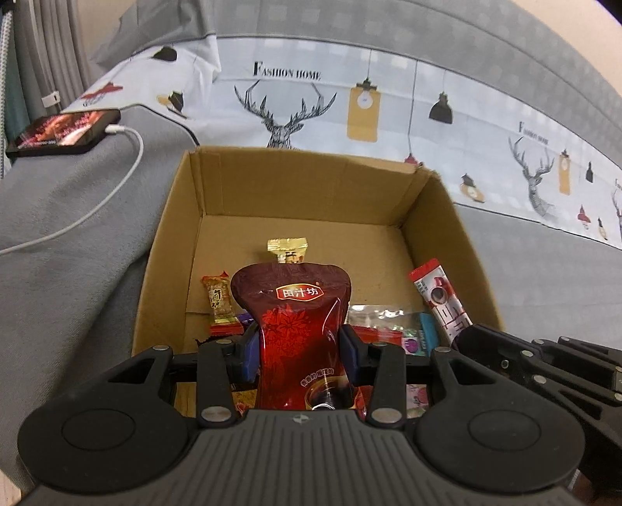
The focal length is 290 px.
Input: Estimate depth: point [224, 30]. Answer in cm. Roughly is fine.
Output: 40 centimeters
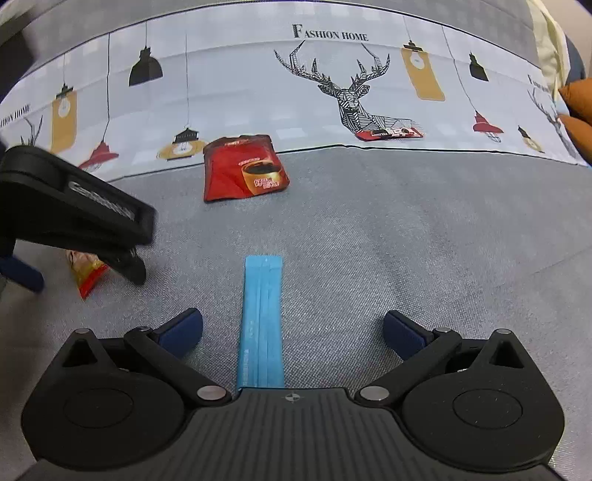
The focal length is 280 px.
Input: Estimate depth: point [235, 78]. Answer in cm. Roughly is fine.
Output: 34 centimeters
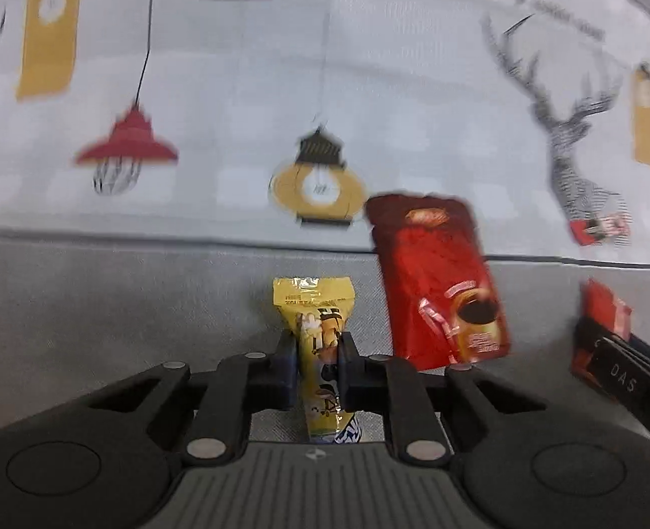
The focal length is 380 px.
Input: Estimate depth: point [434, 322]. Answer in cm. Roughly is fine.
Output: 20 centimeters
